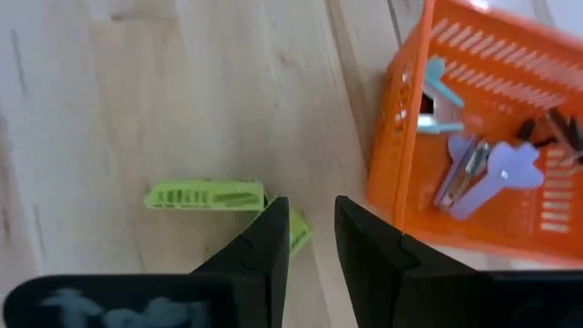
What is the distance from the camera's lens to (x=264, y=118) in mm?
171

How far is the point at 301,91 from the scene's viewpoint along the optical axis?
0.18m

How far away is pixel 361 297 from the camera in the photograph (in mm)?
82

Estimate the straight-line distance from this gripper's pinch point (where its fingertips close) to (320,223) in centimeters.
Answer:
6.7

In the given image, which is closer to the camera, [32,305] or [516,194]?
[32,305]

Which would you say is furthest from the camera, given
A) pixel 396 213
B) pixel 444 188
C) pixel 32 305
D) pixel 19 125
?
pixel 444 188

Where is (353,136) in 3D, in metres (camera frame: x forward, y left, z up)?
(0.183, -0.039, 0.017)

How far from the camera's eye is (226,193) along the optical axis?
0.14 m

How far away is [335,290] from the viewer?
0.574 ft

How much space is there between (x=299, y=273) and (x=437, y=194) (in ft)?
0.32

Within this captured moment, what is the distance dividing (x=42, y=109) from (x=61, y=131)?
1.4cm

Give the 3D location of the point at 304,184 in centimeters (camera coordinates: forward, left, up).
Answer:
(17.3, -0.8, -1.2)

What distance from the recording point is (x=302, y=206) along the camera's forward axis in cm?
17.1

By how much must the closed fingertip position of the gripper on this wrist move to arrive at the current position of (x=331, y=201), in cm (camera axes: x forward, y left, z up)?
(6.6, -1.3, -0.4)

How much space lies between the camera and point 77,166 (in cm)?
14.8

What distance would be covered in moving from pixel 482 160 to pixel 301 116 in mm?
117

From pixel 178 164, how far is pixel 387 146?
11.0 cm

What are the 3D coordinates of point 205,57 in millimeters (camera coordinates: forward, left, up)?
(166, 48, 59)

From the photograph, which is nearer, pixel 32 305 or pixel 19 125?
pixel 32 305

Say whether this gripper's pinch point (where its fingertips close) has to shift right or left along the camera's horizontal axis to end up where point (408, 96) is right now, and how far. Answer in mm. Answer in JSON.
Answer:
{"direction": "right", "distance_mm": 43}

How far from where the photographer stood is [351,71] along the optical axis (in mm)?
185

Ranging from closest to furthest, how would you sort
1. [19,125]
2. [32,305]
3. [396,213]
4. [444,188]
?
[32,305] < [396,213] < [19,125] < [444,188]

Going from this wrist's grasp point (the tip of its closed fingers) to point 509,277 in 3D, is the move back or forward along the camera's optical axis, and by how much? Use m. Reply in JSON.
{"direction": "back", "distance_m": 0.072}

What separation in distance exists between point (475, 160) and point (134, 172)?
199 millimetres

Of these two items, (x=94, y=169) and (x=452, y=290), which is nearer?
(x=452, y=290)

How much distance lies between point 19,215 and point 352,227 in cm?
15.8

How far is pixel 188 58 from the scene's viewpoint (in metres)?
0.16
